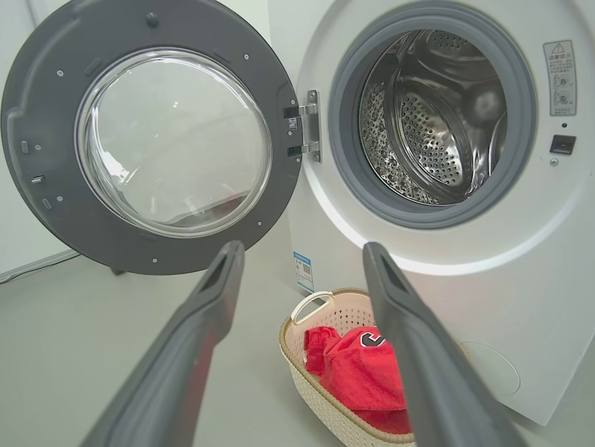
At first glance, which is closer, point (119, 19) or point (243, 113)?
point (119, 19)

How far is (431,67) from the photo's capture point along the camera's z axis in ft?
1.564

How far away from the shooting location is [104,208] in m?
0.448

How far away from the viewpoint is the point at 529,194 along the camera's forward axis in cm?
39.8

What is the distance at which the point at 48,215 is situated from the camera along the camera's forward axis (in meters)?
0.415

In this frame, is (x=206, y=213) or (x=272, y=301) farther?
(x=272, y=301)

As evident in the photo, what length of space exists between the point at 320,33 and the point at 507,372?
0.644 m

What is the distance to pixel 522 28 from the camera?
0.353 meters

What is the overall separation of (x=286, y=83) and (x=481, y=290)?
1.581ft

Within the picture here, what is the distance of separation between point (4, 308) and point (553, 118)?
4.778ft

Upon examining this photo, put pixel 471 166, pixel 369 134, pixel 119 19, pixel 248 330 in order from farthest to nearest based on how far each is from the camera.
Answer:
pixel 248 330
pixel 369 134
pixel 471 166
pixel 119 19

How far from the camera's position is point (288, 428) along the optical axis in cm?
52.5

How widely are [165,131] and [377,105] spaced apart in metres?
0.363

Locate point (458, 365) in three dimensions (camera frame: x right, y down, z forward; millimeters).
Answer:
(37, 33, 68)

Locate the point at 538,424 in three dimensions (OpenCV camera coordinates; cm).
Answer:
(41.9, 34.7, 48.9)

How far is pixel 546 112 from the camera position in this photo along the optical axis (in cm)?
36.1

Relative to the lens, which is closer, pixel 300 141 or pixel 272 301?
pixel 300 141

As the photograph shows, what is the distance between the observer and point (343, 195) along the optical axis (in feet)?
2.046

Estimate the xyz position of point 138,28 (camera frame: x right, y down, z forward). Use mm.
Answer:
(-218, -267, 421)

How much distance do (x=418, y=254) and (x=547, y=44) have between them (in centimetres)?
33.0

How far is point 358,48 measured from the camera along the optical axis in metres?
0.504

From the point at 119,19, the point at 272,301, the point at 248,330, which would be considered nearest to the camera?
the point at 119,19

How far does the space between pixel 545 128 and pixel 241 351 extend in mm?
681
